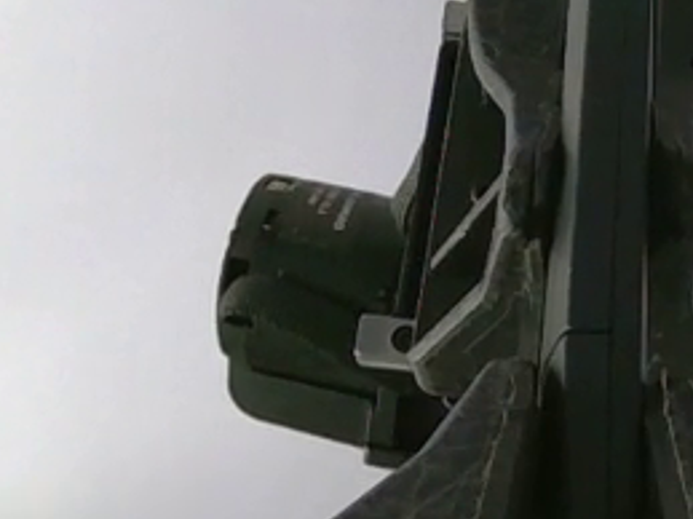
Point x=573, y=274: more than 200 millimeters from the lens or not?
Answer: No
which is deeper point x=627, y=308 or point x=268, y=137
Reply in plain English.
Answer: Farther: point x=268, y=137
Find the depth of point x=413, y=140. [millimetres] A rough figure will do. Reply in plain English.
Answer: It's 691 millimeters away.
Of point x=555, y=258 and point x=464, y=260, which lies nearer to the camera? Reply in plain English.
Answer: Point x=555, y=258 is closer.
